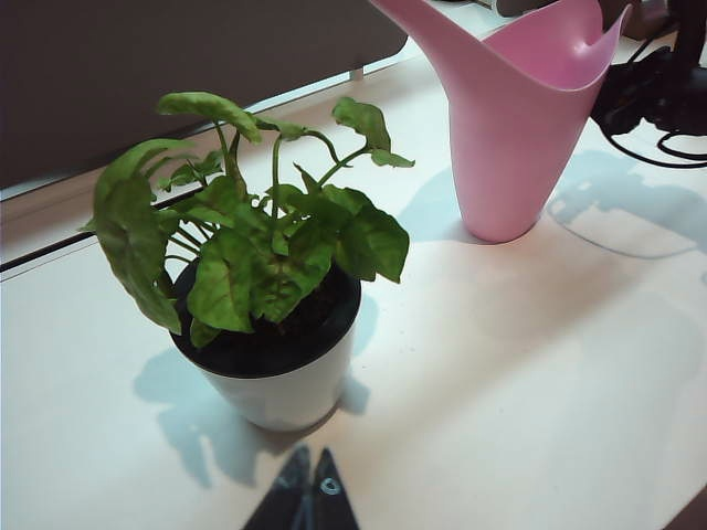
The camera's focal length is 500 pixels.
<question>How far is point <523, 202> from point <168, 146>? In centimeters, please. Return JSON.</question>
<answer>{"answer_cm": 37.1}</answer>
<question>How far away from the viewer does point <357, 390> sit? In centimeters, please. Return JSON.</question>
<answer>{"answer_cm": 43.5}</answer>
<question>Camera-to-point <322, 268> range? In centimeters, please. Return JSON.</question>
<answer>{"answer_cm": 26.5}</answer>
